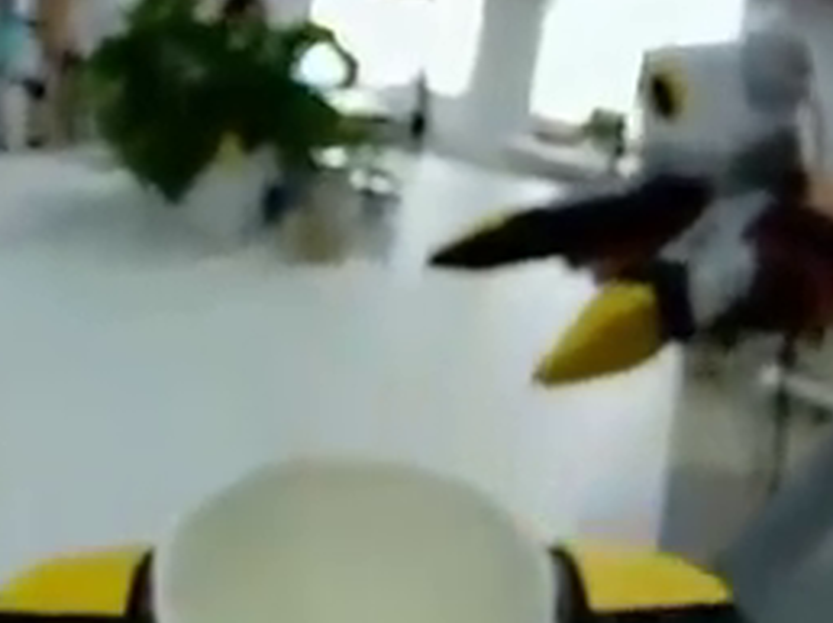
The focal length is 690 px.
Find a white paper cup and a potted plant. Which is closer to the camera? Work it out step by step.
White paper cup: pixel (350, 611), depth ≈ 10.6 cm
Potted plant: pixel (208, 95), depth ≈ 73.1 cm
Depths: 10.6 < 73.1
Closer to the camera: white paper cup
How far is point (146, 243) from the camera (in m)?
0.79
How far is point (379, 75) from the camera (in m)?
5.71
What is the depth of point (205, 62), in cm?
71.1
